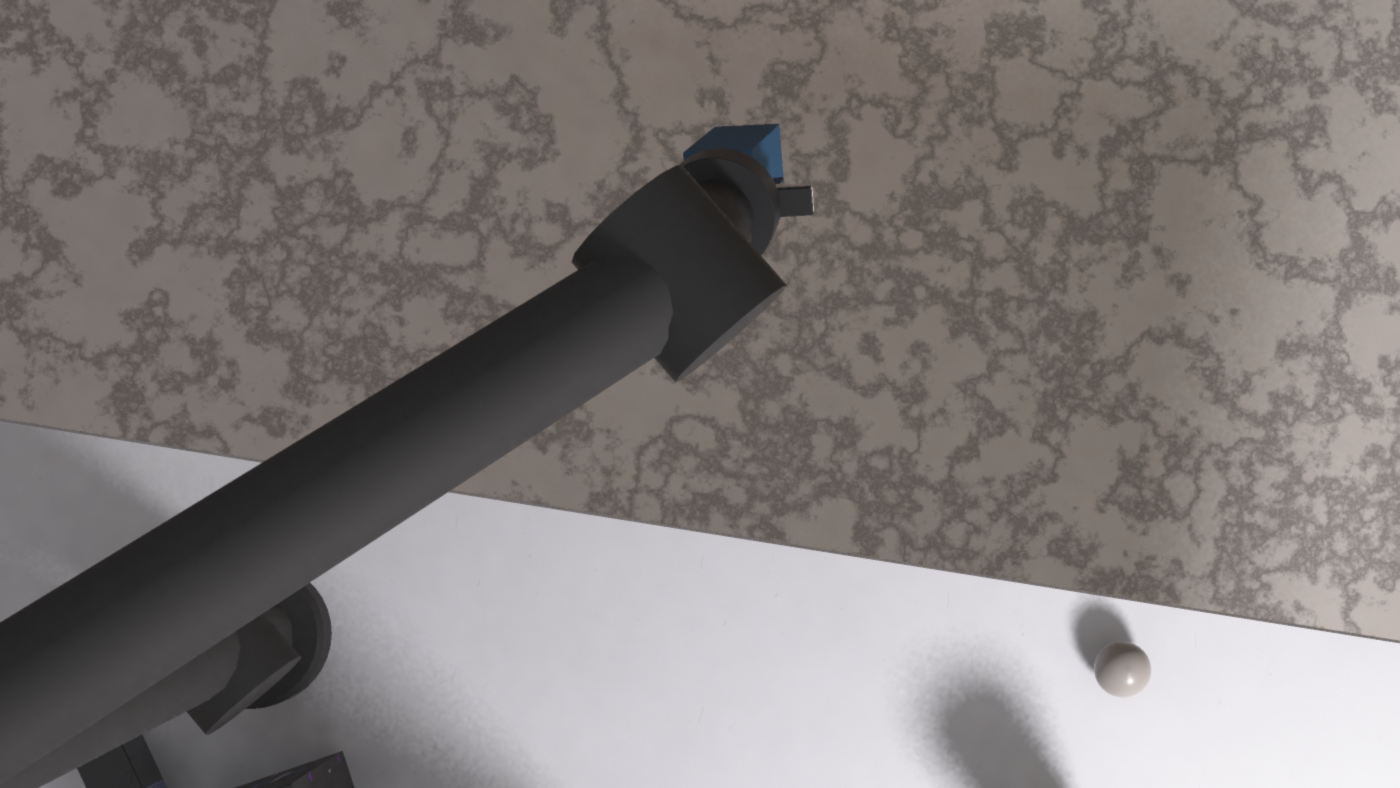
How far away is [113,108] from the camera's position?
6.965ft

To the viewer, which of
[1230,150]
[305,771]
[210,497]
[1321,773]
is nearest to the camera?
[210,497]

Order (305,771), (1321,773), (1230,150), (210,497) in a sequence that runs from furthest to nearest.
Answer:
(1230,150)
(1321,773)
(305,771)
(210,497)

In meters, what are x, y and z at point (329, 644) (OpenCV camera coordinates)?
(-0.265, 0.179, 1.325)

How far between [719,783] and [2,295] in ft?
3.902

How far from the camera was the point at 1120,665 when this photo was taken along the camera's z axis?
1294mm

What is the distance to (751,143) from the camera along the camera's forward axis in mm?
1151

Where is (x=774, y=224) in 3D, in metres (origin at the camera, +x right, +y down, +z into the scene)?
(0.044, -0.100, 1.092)

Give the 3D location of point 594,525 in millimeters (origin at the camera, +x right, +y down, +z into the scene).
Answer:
(-76, 95, 1340)

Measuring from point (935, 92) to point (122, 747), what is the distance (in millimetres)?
1227

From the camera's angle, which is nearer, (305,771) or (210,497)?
(210,497)

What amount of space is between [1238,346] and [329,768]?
1.239 meters

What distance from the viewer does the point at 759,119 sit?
6.959 ft

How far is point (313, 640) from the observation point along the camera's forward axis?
4.265 feet

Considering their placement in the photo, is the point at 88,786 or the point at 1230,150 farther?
the point at 1230,150

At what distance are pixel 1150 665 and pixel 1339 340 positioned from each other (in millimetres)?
931

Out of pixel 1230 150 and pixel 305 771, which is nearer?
pixel 305 771

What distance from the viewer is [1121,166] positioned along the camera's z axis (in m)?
2.117

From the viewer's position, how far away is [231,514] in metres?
0.830

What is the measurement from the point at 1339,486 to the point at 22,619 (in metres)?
1.645

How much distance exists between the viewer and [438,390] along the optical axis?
0.880m

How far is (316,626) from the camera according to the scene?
1.301 metres

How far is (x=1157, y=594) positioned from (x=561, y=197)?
0.809 m
